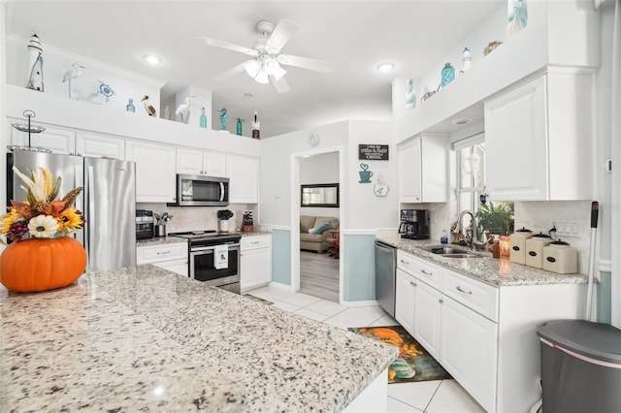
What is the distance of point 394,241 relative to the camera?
3307 mm

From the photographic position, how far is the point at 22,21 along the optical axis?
2684 millimetres

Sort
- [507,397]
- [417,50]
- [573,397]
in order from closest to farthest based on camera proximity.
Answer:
[573,397] → [507,397] → [417,50]

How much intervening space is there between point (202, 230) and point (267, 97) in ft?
7.58

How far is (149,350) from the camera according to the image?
2.27 feet

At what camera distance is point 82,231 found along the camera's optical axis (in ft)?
8.76

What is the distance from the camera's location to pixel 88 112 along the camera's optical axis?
3.15m

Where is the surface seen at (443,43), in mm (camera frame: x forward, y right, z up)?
(3010, 1396, 1710)

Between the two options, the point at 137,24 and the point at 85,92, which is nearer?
the point at 137,24

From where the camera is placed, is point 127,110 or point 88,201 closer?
point 88,201

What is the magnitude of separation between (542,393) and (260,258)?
11.9 ft

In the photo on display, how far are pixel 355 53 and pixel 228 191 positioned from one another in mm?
2580

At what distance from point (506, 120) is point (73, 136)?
13.3 ft

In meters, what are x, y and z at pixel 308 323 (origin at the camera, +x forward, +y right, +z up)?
(0.97, -0.01, -0.39)

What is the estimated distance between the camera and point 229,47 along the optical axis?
2.31 metres

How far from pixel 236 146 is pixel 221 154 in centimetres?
28

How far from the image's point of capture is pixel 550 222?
2078mm

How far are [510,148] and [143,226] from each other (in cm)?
385

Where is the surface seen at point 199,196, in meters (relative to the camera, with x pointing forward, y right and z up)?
(4.08, -1.58, 0.14)

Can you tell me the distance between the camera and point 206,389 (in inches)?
21.0

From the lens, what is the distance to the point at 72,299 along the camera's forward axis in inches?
43.5

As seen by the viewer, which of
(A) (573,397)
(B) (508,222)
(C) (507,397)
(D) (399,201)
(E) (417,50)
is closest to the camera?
(A) (573,397)

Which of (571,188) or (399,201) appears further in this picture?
(399,201)
